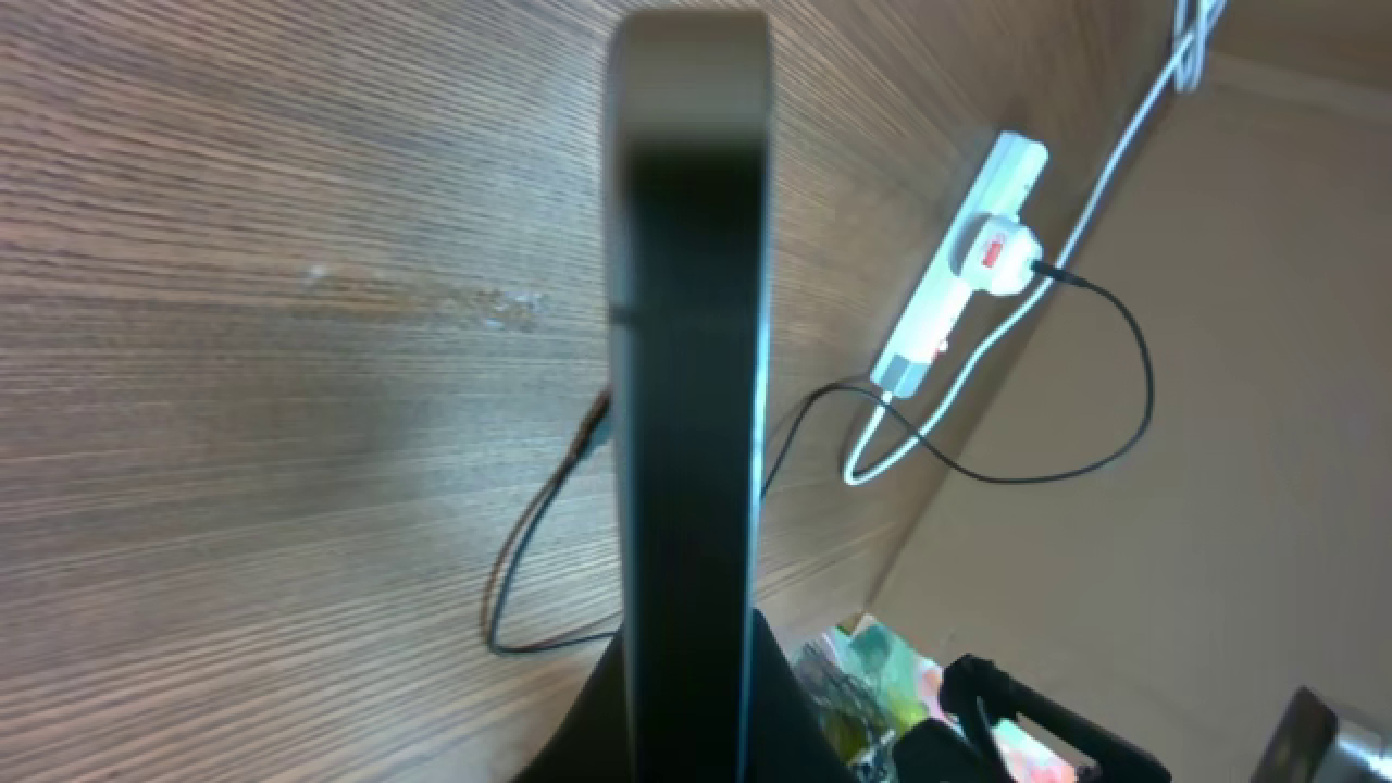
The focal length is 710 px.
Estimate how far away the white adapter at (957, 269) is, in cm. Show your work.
True size ≈ 20.2 cm
Endpoints: (888, 392), (1030, 140)
Size in the image = √((1030 - 888)² + (392 - 140)²) = 289 px
Depth = focal length · true size / size in the image = 710 · 20.2 / 289 = 49.6 cm
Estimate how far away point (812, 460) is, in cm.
55.5
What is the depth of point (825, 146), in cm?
35.2
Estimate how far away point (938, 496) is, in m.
0.934
